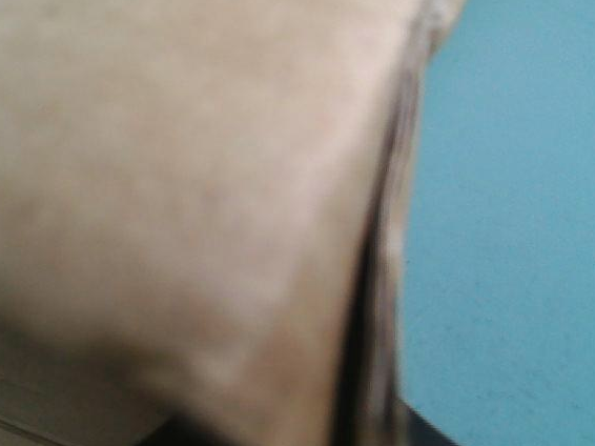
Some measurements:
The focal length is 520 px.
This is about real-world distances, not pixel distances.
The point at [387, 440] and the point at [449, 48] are 0.26 metres apart.
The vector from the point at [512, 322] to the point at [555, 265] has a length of 0.04 metres.
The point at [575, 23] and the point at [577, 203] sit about 0.13 metres from each other.
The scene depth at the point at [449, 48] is 0.29 metres.
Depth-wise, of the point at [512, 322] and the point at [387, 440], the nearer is the point at [387, 440].
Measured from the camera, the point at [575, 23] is 0.31 metres away.
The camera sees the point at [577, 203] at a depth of 0.25 metres.
